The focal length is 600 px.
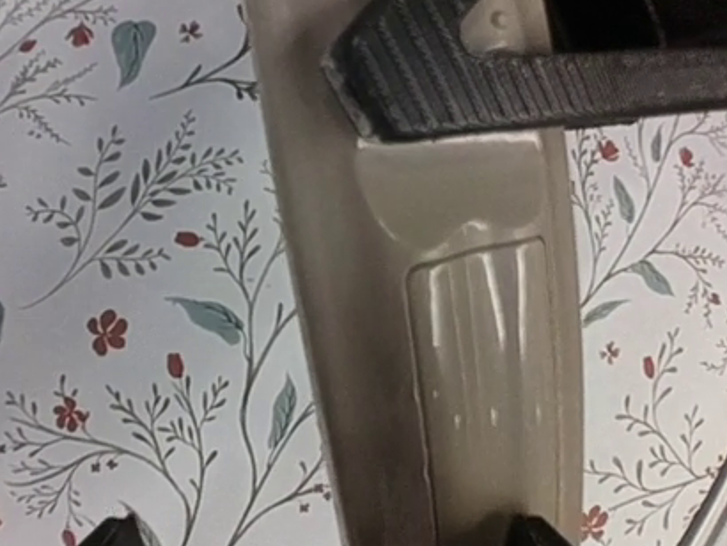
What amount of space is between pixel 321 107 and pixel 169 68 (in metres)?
0.188

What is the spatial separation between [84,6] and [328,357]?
0.749ft

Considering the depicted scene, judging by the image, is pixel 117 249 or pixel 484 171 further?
pixel 117 249

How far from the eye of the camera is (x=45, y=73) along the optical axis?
22.3 cm

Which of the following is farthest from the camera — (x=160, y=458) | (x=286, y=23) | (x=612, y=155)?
(x=612, y=155)

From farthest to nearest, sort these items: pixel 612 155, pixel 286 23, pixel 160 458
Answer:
pixel 612 155
pixel 160 458
pixel 286 23

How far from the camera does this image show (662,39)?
9.2cm

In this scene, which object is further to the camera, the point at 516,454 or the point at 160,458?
the point at 160,458

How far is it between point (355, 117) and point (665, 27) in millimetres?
61

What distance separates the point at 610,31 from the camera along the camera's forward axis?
10.2cm

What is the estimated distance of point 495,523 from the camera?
0.311 feet

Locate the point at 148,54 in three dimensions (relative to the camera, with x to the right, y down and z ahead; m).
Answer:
(-0.092, -0.093, 0.235)

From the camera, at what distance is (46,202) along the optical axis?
0.217m

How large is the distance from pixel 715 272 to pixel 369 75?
292 millimetres

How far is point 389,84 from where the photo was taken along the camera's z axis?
0.071 m

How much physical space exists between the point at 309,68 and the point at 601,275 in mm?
231

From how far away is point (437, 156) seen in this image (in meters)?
0.082

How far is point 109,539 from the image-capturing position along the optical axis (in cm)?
8.1

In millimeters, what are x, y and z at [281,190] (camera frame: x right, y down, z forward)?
(-12, -12, 84)

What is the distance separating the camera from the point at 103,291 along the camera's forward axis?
218 millimetres

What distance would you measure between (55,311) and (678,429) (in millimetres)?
290

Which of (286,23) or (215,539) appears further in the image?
(215,539)

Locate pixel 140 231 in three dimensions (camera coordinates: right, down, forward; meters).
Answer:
(-0.087, -0.016, 0.225)
